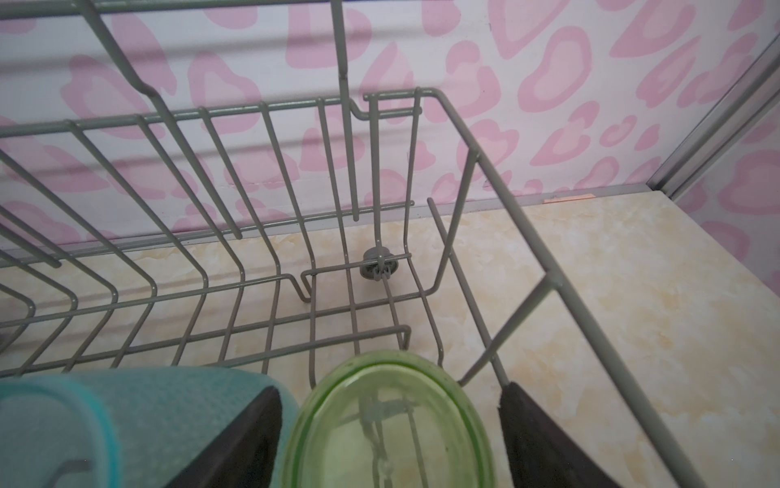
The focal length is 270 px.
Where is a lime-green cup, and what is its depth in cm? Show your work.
Location: (388, 431)
Edges: (297, 419), (480, 419)
Size in pixels = 480 - 297 = 183 px
True size ~ 5.8 cm
Depth = focal length * true size / size in pixels = 270 * 5.8 / 183 = 8.6 cm
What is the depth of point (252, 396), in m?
0.10
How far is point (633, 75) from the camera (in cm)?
28.2
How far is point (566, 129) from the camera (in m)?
0.32
